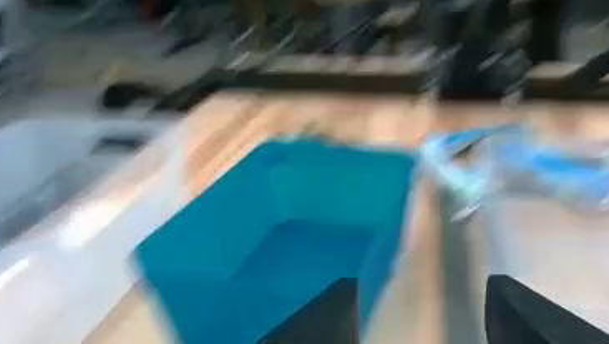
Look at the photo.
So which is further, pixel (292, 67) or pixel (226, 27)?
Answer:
pixel (226, 27)
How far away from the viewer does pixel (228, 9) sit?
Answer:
about 4003 millimeters
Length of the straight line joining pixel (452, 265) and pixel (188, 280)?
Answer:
about 198 millimeters
